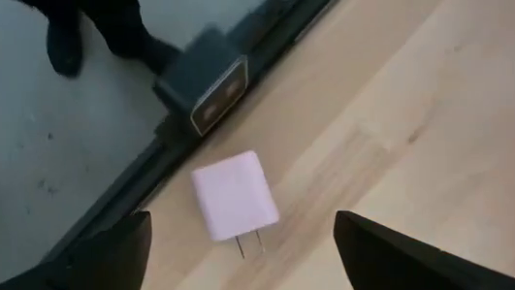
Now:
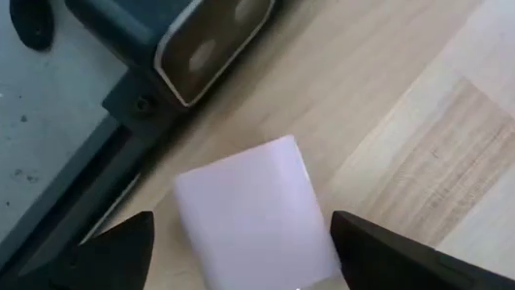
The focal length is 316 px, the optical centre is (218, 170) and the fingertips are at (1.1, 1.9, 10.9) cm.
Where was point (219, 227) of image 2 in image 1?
[216, 197]
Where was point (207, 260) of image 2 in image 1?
[208, 213]
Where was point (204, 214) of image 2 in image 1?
[208, 190]
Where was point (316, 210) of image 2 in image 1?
[267, 190]
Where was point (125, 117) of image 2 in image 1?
[167, 140]
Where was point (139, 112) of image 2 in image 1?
[176, 138]
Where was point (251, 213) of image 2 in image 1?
[232, 191]
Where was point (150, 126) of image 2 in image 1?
[180, 145]
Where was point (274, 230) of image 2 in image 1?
[245, 199]
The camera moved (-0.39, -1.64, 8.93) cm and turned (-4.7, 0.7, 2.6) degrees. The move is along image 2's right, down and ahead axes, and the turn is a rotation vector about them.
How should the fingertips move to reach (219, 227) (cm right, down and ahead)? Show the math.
In image 1: (216, 197)
Lens distortion: small
Without the rotation = (216, 197) rotated by (4.7, -0.7, -2.6) degrees = (213, 171)
Parallax in y = 171 - 227 = -56 px
Pixels from centre = 171 - 170 = 1 px
Depth = (focal length × move down - pixels from centre × move ahead) / parallax = (316 × (-1.64) - 1 × 8.93) / (-56) = (-518.24 - 8.93) / (-56) = -527.17 / (-56) = 9.4 cm
Right of the camera = (x - centre x) × depth / focal length = (219 - 218) × 9.4 / 316 = 0.0 cm
Down from the camera = (y - centre y) × depth / focal length = (227 - 170) × 9.4 / 316 = 1.7 cm
From the fingertips = (right, down, depth) - fingertips = (0.0, 1.7, 9.4) - (1.1, 1.9, 10.9) = (-1.1, -0.2, -1.5) cm
Between the fingers? yes
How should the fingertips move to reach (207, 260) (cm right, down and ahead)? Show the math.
In image 1: (208, 213)
Lens distortion: small
Without the rotation = (208, 213) rotated by (4.7, -0.7, -2.6) degrees = (206, 187)
Parallax in y = 187 - 260 = -73 px
Pixels from centre = 187 - 170 = 17 px
Depth = (focal length × move down - pixels from centre × move ahead) / parallax = (316 × (-1.64) - 17 × 8.93) / (-73) = (-518.24 - 151.81) / (-73) = -670.05 / (-73) = 9.2 cm
Right of the camera = (x - centre x) × depth / focal length = (207 - 218) × 9.2 / 316 = -0.3 cm
Down from the camera = (y - centre y) × depth / focal length = (260 - 170) × 9.2 / 316 = 2.6 cm
From the fingertips = (right, down, depth) - fingertips = (-0.3, 2.6, 9.2) - (1.1, 1.9, 10.9) = (-1.4, 0.7, -1.7) cm
Between the fingers? yes
